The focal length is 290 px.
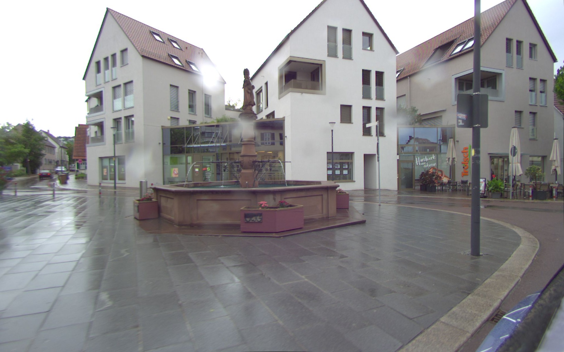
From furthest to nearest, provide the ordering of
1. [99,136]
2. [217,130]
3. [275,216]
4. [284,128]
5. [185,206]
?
1. [99,136]
2. [217,130]
3. [284,128]
4. [185,206]
5. [275,216]

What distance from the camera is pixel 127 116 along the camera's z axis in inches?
1044

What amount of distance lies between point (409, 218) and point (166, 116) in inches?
926

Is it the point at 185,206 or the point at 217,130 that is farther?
the point at 217,130

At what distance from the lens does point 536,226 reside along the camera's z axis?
26.3 feet

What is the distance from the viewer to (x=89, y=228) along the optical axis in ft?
23.3

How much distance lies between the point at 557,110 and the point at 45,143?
94233 millimetres

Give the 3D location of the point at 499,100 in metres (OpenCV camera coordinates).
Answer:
(17.95, -5.64, 23.67)

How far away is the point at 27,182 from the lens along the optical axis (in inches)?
2499

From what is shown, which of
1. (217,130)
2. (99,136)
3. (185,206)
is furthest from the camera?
(99,136)

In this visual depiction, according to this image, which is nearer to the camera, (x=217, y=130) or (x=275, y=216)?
(x=275, y=216)

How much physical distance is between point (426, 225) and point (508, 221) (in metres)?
2.83

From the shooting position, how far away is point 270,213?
259 inches

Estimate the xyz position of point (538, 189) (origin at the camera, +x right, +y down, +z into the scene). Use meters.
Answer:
(14.81, 0.95, 16.62)

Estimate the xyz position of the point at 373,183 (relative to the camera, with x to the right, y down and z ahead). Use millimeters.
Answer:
(8013, 894, 24597)

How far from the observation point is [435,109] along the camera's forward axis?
1064 inches

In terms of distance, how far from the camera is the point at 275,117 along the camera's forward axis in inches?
962

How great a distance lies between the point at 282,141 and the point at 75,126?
48.2 metres

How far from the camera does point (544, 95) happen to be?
2571 cm

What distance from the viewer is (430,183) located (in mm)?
23221

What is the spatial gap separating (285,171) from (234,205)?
15.2m

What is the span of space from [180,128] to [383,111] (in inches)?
688

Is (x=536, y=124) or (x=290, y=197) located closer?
(x=290, y=197)
